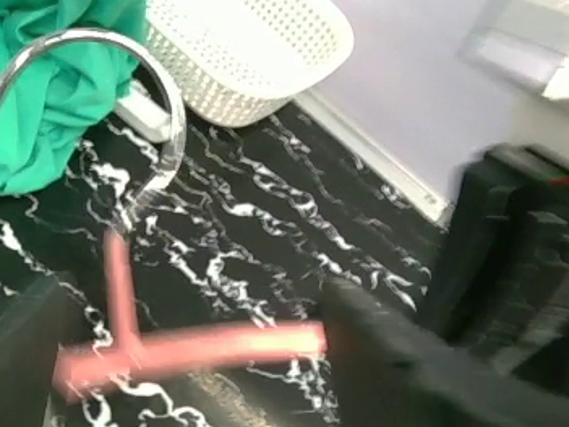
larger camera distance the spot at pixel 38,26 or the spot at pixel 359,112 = the spot at pixel 359,112
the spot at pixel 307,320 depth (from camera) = 63.4 cm
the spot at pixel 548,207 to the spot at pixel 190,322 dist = 41.6 cm
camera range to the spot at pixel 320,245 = 69.0 cm
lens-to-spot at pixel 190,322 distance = 58.2 cm
